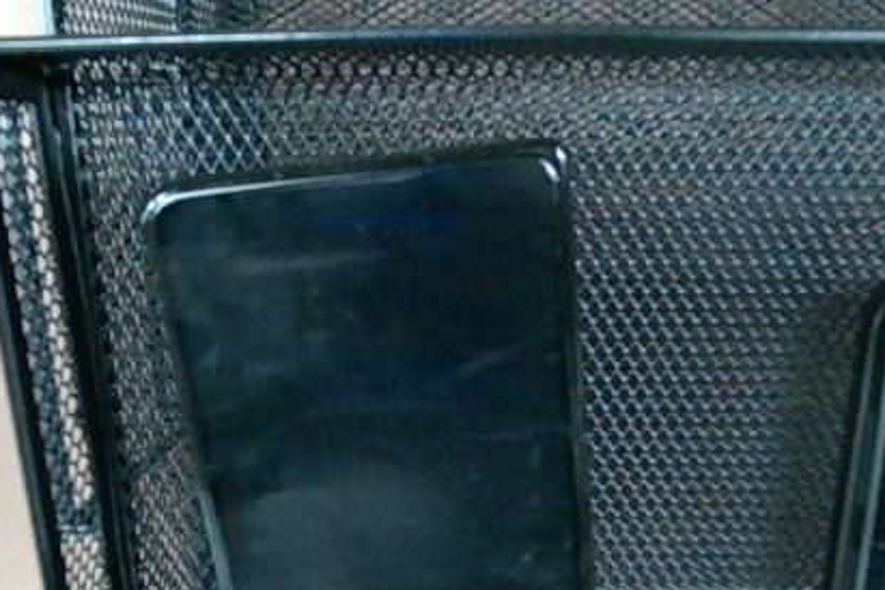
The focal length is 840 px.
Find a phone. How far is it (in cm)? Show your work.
Location: (373, 317)
Edges: (214, 530), (585, 499)
Apparent size = √((585 − 214)² + (530 − 499)²) = 372 px
Real size ≈ 6.9 cm
Distance from the camera = focal length × real size / apparent size = 840 × 6.9 / 372 = 15.6 cm
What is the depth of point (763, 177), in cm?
27.3
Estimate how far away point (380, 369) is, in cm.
14.6
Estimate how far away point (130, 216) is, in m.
0.161
